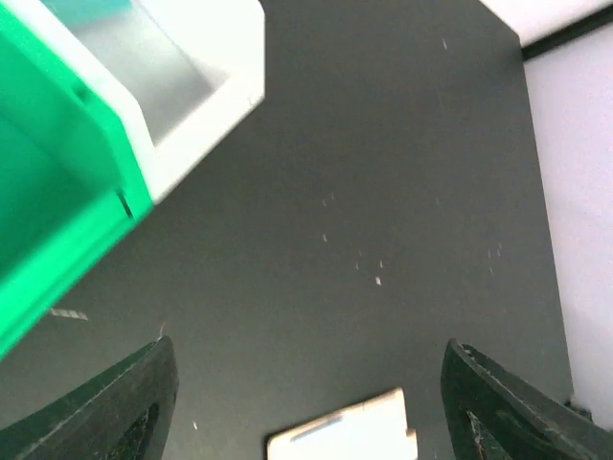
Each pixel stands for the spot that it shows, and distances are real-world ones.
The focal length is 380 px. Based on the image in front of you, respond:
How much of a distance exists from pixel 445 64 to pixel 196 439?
54.5 cm

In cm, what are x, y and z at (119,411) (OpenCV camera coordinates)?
(-3.5, 3.3, 6.9)

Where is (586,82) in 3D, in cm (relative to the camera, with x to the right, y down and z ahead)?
(53.6, -28.9, 71.4)

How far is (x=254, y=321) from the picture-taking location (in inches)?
11.09

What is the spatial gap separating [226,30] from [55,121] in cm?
12.1

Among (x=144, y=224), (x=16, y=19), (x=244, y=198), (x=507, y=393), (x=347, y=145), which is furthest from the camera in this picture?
(x=347, y=145)

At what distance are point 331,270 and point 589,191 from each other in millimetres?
641

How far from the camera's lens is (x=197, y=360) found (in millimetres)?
250

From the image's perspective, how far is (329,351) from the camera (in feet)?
1.06

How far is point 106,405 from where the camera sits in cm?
6.5

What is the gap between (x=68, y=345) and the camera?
0.678 ft

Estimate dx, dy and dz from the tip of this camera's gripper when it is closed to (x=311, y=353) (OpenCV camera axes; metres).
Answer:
(0.003, 0.066, 0.215)

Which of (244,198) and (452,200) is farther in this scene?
(452,200)

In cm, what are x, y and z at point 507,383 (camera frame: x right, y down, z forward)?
(3.7, 2.8, 6.9)

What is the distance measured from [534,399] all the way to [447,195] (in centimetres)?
44.8

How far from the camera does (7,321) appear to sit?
0.518ft

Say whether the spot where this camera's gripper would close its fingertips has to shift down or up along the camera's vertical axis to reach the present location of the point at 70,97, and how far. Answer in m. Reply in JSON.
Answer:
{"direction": "up", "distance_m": 0.089}

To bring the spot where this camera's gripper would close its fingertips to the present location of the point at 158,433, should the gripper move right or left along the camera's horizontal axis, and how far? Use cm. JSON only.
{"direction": "left", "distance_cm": 3.5}

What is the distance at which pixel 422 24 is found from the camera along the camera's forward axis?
0.51m

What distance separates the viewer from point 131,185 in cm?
19.1

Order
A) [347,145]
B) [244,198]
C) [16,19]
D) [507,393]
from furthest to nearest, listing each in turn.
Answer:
[347,145] → [244,198] → [16,19] → [507,393]

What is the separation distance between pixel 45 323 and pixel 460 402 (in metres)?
0.21

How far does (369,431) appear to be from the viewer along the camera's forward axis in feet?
1.07

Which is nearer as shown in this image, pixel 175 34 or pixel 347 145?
pixel 175 34

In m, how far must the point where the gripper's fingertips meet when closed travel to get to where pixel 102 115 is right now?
0.14

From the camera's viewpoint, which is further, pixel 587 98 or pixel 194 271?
pixel 587 98

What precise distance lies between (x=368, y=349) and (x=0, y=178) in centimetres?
30.1
